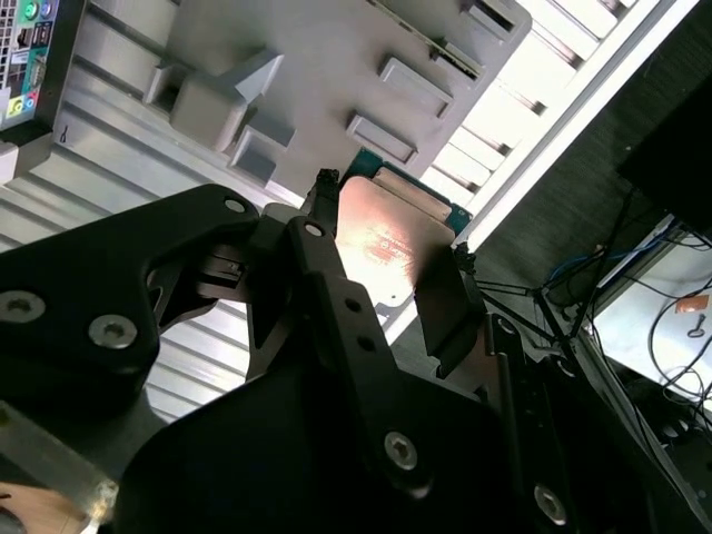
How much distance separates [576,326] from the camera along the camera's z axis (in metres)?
1.114

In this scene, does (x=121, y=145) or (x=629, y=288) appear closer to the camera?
(x=121, y=145)

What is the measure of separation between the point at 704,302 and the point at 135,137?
5.108 ft

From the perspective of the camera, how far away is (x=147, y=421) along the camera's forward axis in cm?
6.5

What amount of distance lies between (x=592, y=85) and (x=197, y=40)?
0.980 feet

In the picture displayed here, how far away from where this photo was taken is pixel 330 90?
0.335 m

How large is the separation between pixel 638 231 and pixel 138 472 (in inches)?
60.94

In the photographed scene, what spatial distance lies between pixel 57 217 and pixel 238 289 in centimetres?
39.4

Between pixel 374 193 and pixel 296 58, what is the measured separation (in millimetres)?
230

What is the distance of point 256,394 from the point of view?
6.9 cm

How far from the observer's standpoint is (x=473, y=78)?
30.8 cm

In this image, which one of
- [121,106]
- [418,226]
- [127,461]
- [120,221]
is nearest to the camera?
[127,461]

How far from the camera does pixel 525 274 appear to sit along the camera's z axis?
56.93 inches

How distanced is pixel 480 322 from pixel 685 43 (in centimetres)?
132.5

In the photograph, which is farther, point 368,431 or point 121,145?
point 121,145

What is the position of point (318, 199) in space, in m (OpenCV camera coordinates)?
(-0.010, -0.019, 0.128)

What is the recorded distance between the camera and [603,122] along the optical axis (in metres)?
1.165

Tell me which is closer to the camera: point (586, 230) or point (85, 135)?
point (85, 135)

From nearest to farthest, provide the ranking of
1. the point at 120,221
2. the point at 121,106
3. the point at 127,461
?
the point at 127,461 → the point at 120,221 → the point at 121,106

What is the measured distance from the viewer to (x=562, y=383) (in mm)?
105

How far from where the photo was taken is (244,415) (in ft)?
0.213

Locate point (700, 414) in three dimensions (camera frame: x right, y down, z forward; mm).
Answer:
(1294, 559, 1630)

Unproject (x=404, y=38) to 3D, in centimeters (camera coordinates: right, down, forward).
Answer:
(3.6, -16.2, 31.4)
